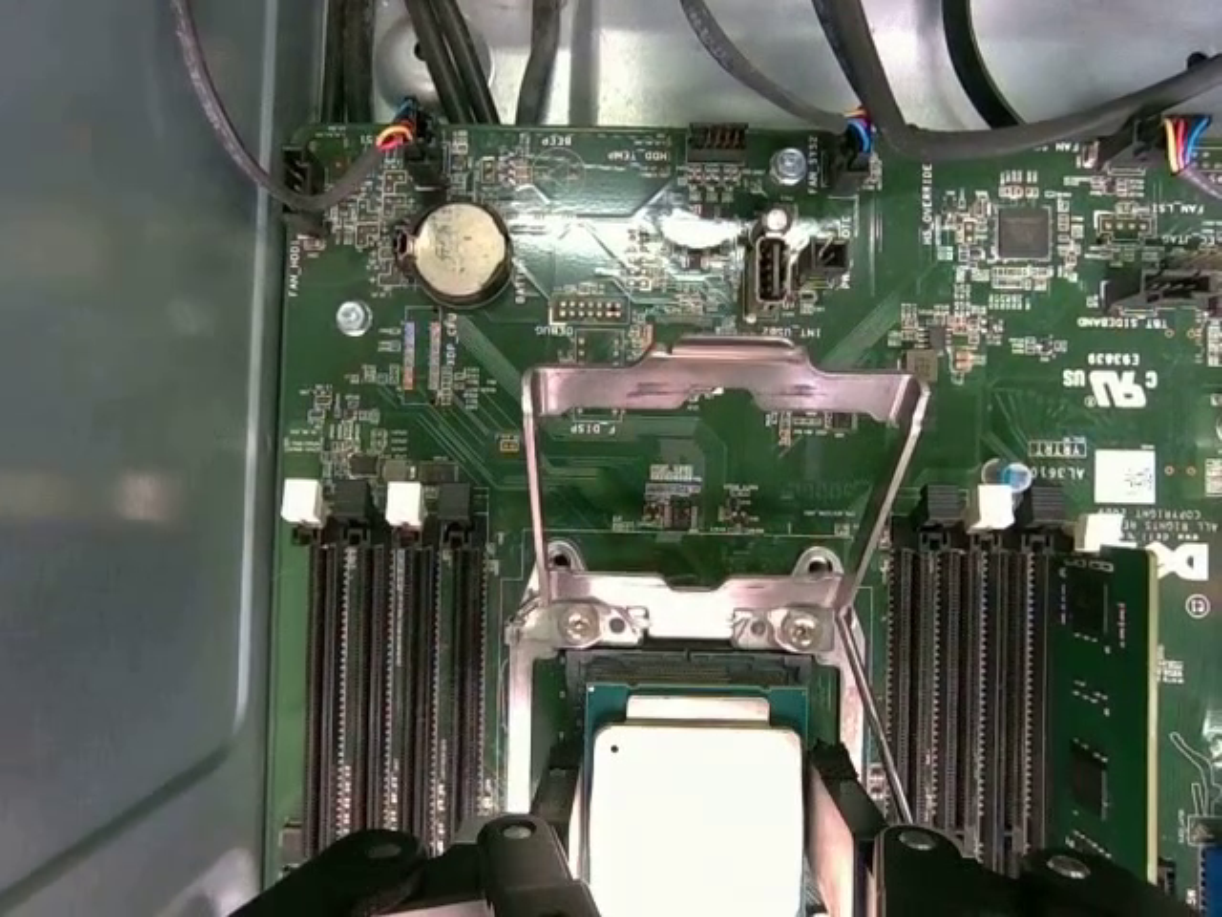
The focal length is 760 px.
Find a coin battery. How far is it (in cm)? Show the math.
Location: (466, 251)
Edge pixels: (431, 206), (483, 304)
Apparent span = sqrt((483 - 431)^2 + (304 - 206)^2) = 111 px
Actual span ≈ 2.3 cm
Distance = focal length * actual span / apparent span = 760 * 2.3 / 111 = 15.7 cm
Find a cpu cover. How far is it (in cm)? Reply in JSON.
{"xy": [728, 375], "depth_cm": 16.3}
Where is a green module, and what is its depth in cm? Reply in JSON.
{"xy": [1104, 728], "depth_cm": 14.0}
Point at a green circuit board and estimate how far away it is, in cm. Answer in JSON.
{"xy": [632, 287], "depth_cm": 16.5}
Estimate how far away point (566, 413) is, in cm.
16.5
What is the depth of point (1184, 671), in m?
0.161
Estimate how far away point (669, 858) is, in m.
0.146
